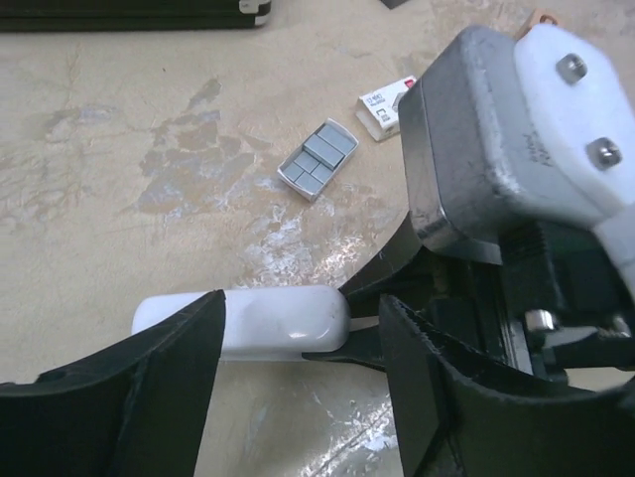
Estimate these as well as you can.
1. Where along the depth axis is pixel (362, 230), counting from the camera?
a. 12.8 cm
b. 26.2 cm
b.
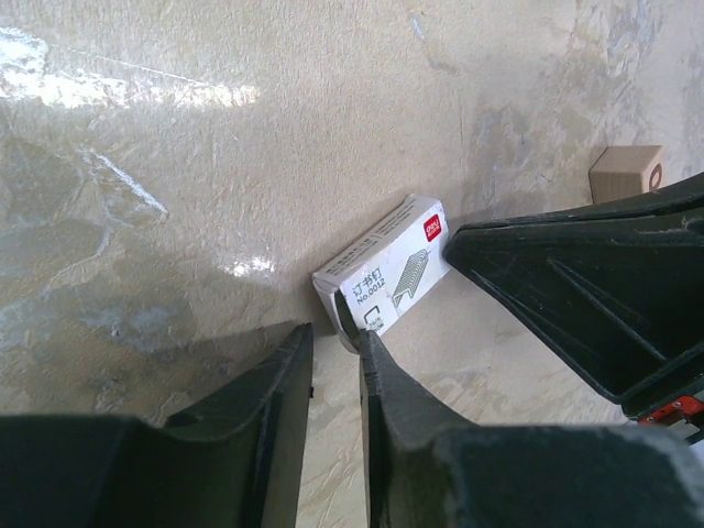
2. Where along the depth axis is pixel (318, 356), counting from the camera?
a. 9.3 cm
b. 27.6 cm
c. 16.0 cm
c.
